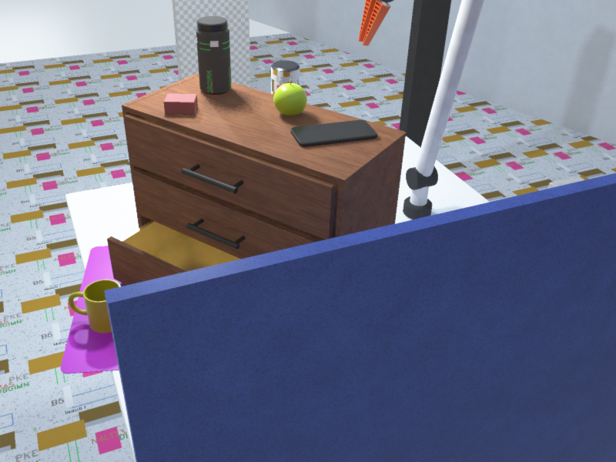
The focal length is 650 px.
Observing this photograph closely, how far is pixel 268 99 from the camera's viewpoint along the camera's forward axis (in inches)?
51.94

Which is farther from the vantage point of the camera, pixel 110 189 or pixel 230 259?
pixel 110 189

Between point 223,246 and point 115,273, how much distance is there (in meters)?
0.270

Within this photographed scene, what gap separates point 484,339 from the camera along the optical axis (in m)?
0.865

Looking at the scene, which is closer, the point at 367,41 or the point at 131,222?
the point at 131,222

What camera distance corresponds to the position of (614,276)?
35.95 inches

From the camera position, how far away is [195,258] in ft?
4.799

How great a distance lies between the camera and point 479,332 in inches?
33.49

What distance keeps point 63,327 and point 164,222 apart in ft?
4.949

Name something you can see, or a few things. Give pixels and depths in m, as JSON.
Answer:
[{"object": "mug", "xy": [95, 308], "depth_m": 1.240}, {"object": "jar", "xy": [213, 55], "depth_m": 1.281}, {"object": "block", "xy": [181, 104], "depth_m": 1.235}, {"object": "phone", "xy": [333, 133], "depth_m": 1.176}]

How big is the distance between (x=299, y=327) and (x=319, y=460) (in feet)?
0.805

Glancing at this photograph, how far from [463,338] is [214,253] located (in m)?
0.763

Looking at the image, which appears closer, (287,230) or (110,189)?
(287,230)

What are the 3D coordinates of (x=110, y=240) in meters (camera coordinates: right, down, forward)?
(-0.403, 0.020, 1.334)

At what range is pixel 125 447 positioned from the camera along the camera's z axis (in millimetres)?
2160

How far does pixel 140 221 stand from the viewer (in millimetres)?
1420

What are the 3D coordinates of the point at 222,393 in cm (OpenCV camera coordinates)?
(-9.3, 17.7, 71.2)

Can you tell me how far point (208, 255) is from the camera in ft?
4.836
